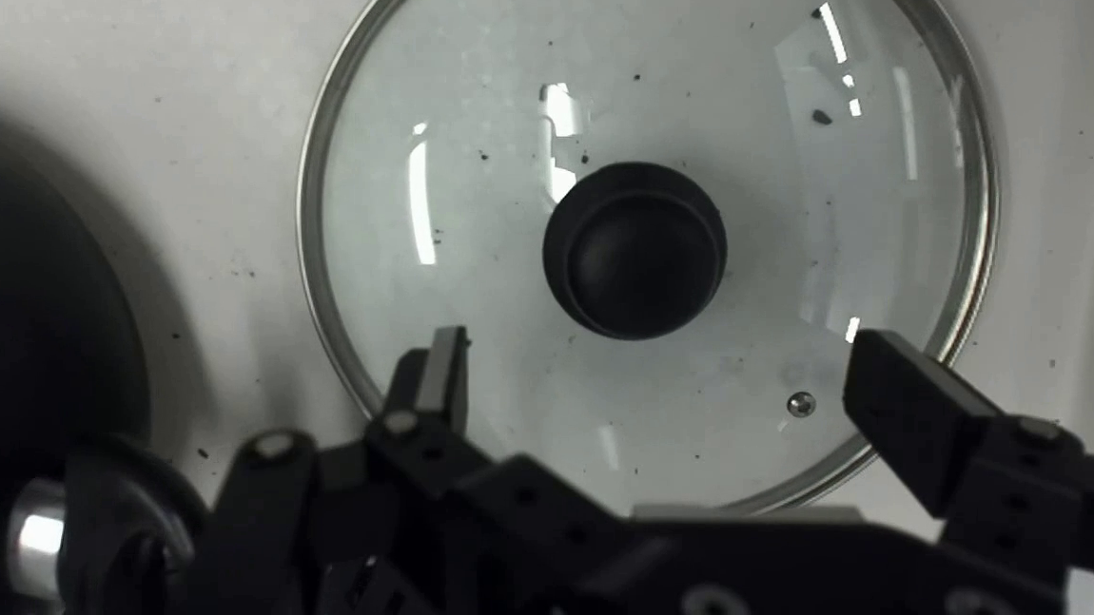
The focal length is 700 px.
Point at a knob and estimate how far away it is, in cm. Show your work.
Location: (637, 255)
Edges: (570, 316), (699, 187)
Apparent size = √((699 − 570)² + (316 − 187)²) = 182 px
True size ≈ 5.8 cm
Distance = focal length × true size ÷ apparent size = 700 × 5.8 ÷ 182 = 22.3 cm
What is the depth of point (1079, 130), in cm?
23.9
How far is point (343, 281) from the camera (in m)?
0.278
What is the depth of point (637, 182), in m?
0.219
